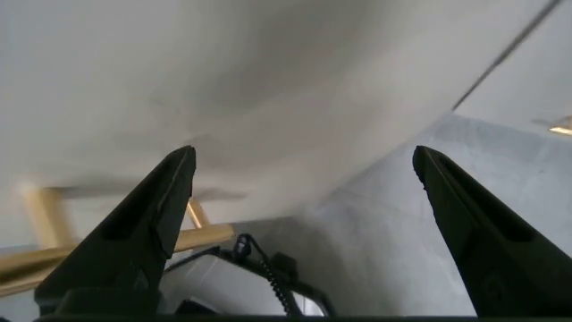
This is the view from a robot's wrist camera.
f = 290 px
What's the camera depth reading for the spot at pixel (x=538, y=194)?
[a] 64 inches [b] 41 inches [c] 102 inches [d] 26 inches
d
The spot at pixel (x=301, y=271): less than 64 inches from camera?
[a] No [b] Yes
b
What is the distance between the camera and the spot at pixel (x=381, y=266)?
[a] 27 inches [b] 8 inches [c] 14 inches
a
